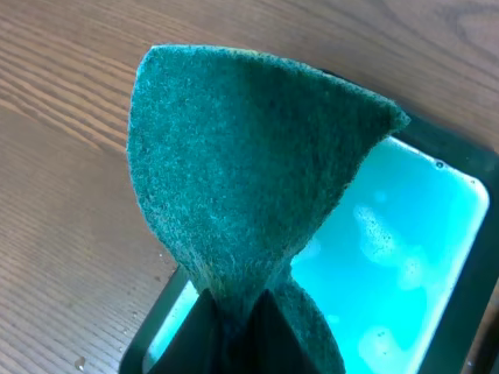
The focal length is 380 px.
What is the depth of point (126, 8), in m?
0.359
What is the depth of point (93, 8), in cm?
36.0
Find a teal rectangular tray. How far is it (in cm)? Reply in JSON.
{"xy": [398, 266], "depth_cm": 28.6}
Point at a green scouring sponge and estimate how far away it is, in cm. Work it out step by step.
Position in the image: (254, 129)
Endpoints: (221, 310), (282, 59)
Span in the image = sqrt((282 - 221)^2 + (310 - 59)^2) = 258 px
Real span ≈ 5.7 cm
Depth = focal length * real span / span in the image = 380 * 5.7 / 258 = 8.4 cm
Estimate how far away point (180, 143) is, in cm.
8.6
